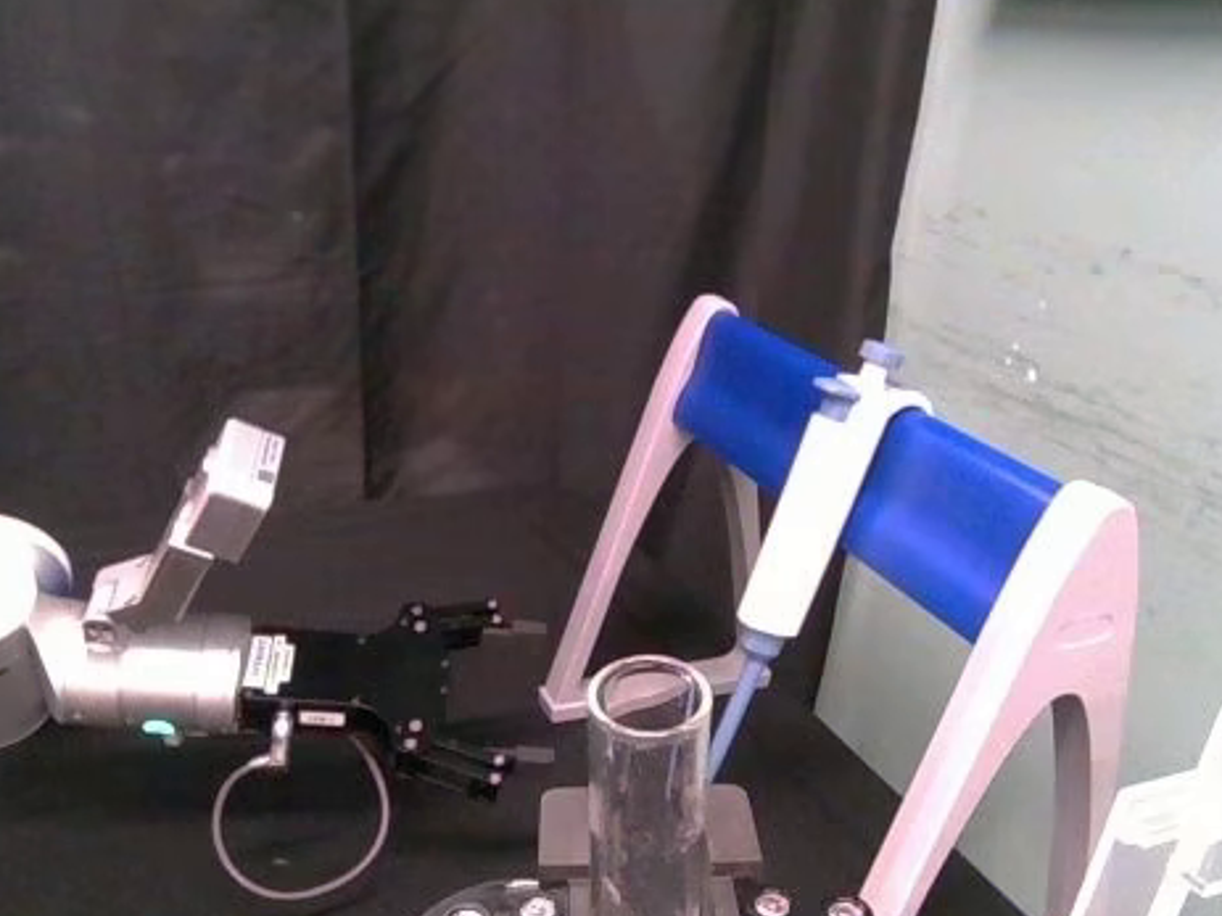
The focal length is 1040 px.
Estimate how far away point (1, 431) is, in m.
0.810
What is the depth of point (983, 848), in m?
0.978
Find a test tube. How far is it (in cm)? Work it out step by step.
Pixel: (647, 761)
Edges: (589, 846), (708, 846)
Size in the image = 708 − 589 = 119 px
Real size ≈ 1.6 cm
Depth = focal length × real size ÷ size in the image = 1040 × 1.6 ÷ 119 = 14.0 cm
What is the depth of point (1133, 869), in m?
0.353
